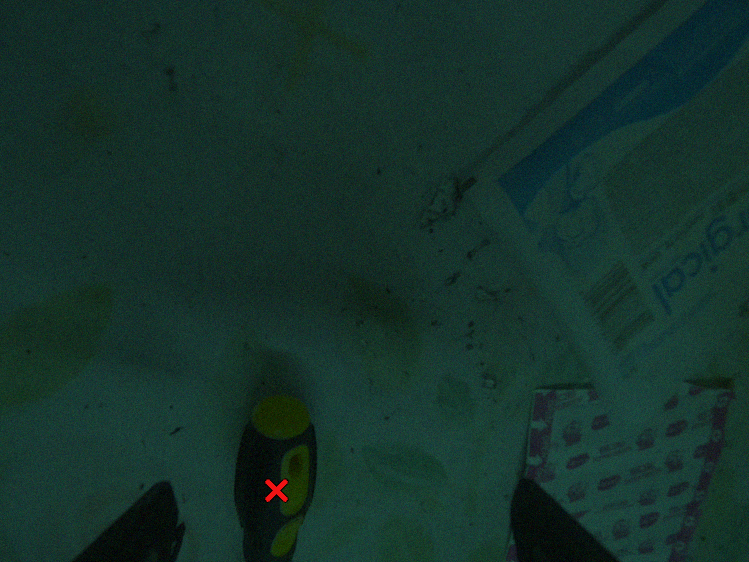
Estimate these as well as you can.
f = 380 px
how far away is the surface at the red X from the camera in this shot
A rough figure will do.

11 centimeters

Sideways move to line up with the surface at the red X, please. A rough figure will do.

Left 2 centimeters

